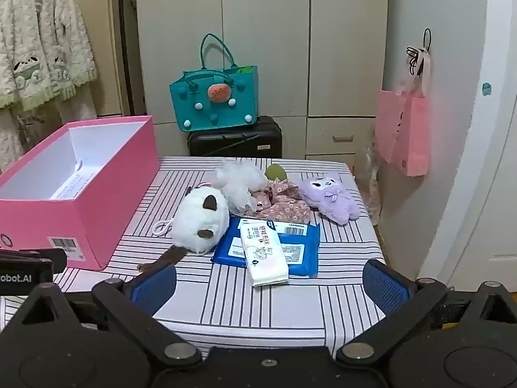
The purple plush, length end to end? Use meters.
0.095
